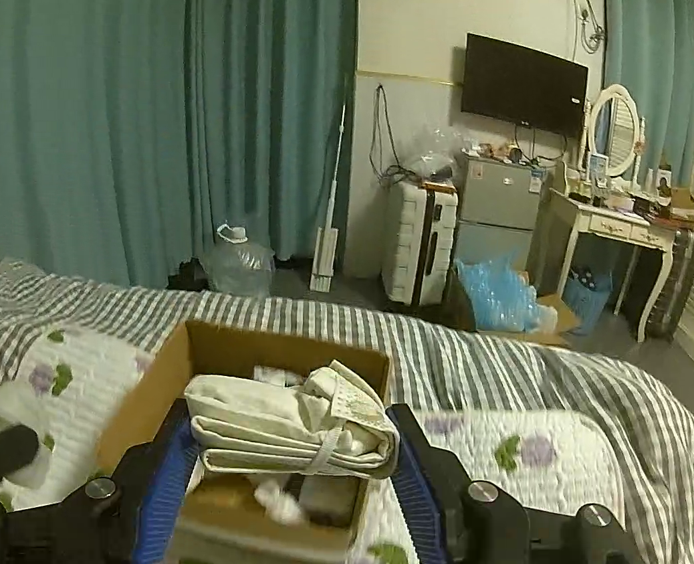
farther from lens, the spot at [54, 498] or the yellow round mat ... not found
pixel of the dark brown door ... no dark brown door in view
